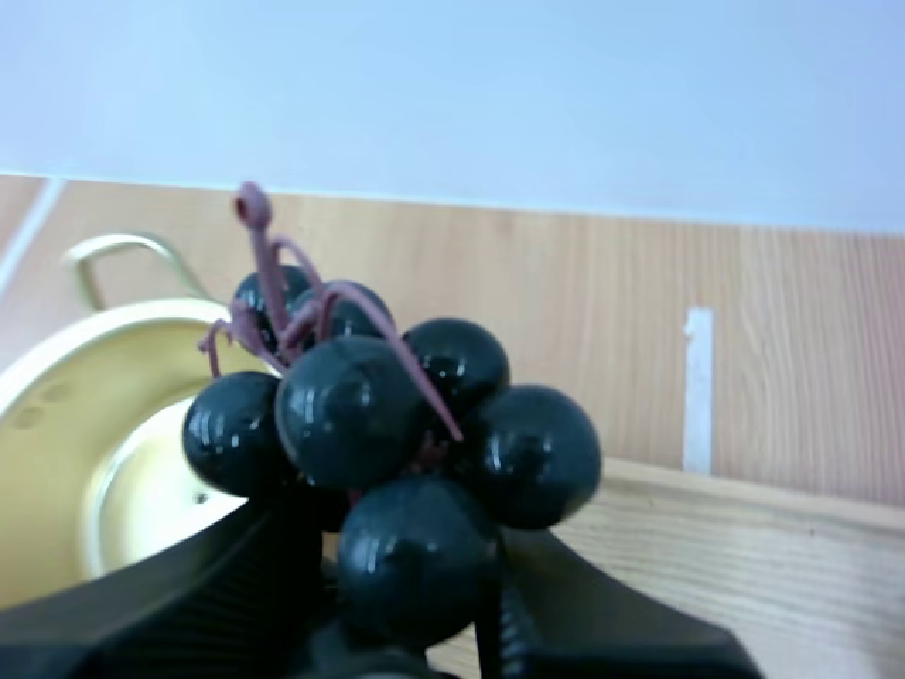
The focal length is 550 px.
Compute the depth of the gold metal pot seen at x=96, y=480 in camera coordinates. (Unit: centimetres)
28.3
